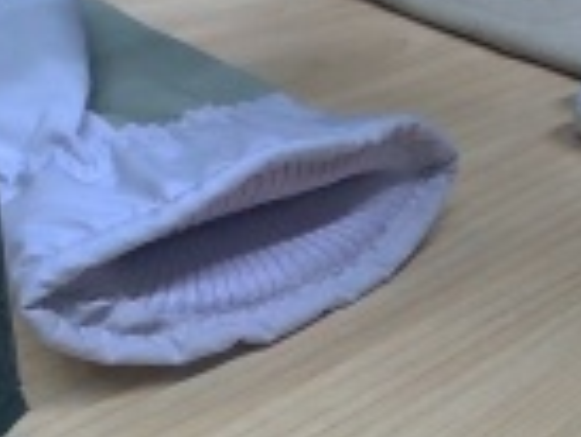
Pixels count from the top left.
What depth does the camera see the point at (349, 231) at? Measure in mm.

235 mm.

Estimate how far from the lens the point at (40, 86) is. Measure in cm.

26 cm.

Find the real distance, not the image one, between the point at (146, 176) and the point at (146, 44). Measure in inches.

4 in.

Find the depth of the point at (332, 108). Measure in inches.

13 in.

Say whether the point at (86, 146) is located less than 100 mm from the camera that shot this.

No.

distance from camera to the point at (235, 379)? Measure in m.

0.20 m.

